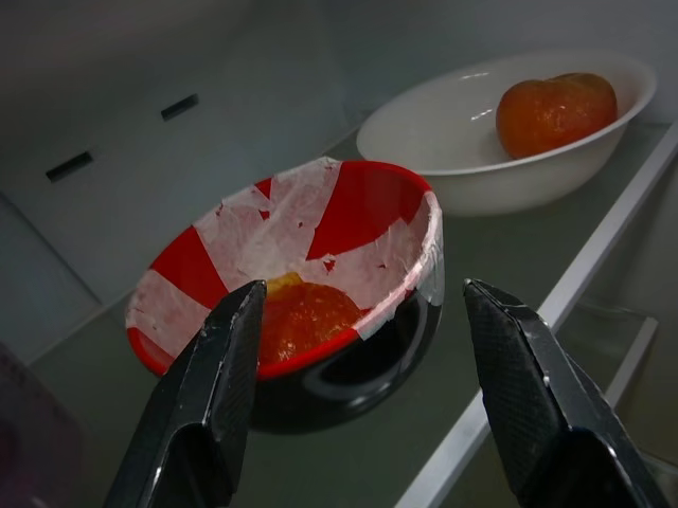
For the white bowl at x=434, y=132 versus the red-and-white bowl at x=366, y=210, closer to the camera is the red-and-white bowl.
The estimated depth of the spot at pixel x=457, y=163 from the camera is 32 cm.
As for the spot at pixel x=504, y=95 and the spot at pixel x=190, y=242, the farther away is the spot at pixel x=504, y=95.
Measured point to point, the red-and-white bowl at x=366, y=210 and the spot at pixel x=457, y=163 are 13 cm apart.
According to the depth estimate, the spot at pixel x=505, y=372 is 8 cm from the camera.
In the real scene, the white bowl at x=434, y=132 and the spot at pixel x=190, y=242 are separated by 21 cm, point to point.
